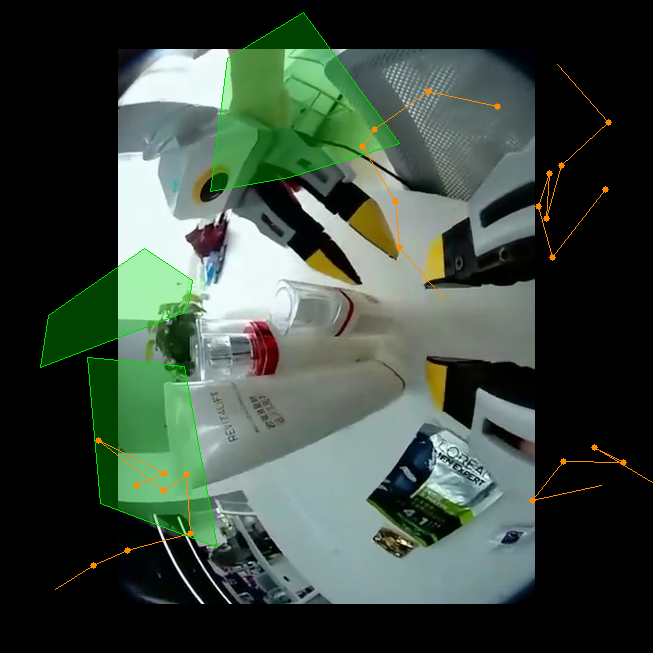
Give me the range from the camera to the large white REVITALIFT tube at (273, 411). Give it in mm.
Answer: 87 mm.
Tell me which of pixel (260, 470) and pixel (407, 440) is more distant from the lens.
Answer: Pixel (260, 470).
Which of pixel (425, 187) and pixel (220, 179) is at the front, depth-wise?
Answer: Pixel (220, 179).
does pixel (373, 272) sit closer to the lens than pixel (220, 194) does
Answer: Nope.
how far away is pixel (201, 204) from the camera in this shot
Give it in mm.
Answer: 97 mm.
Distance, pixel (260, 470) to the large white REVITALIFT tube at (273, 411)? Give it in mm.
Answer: 581 mm.
